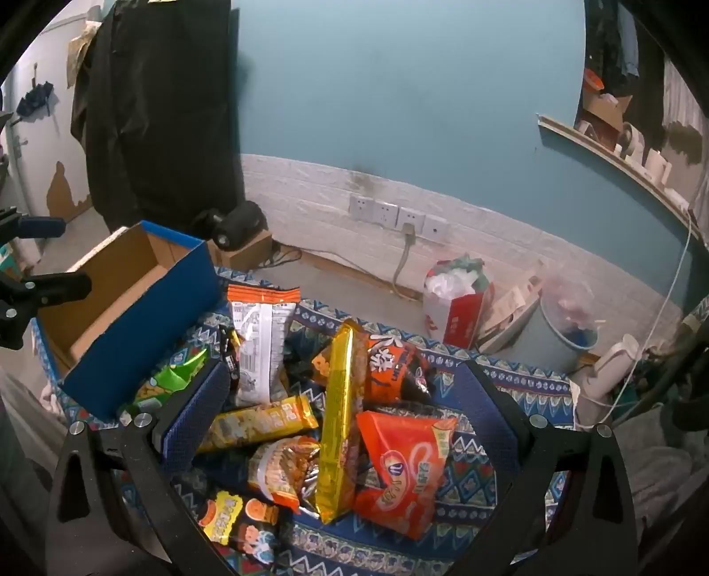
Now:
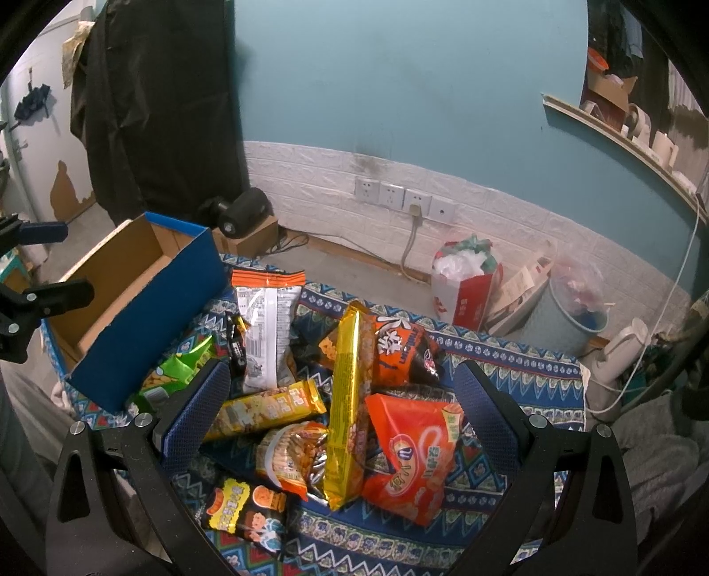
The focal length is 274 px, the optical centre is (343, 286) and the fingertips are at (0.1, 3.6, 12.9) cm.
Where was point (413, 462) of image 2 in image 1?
[404, 478]
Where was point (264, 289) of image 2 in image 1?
[260, 305]
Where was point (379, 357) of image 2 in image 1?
[371, 374]
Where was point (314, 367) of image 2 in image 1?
[306, 383]
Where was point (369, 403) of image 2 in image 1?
[360, 420]
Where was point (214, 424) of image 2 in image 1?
[207, 435]
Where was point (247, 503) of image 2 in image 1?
[240, 516]
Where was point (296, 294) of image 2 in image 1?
[291, 311]
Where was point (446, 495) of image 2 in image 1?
[436, 509]
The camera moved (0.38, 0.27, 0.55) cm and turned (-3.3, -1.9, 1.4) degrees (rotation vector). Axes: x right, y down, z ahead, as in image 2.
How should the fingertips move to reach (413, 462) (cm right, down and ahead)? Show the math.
Same point in image 1: (404, 478)
Lens distortion: too large to triangulate
Estimated depth ≈ 20.6 cm
Right of the camera ≈ 6.4 cm
Down from the camera ≈ 16.0 cm
From the fingertips = (right, down, depth) - fingertips = (6.4, 16.0, 20.6) - (0.1, 3.6, 12.9) = (6.3, 12.4, 7.7) cm
If I closed now, would that point be between the fingertips? no
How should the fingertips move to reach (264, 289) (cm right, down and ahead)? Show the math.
Same point in image 1: (260, 305)
Lens distortion: small
Corrected for the turn = (260, 305) rotated by (3.3, 1.9, -1.4) degrees = (270, 291)
Parallax in x = 270 - 264 = 6 px, too small to triangulate
Estimated depth ≈ 30.1 cm
Right of the camera ≈ -8.9 cm
Down from the camera ≈ 0.3 cm
From the fingertips = (right, down, depth) - fingertips = (-8.9, 0.3, 30.1) - (0.1, 3.6, 12.9) = (-9.0, -3.3, 17.2) cm
If I closed now, would that point be between the fingertips? no
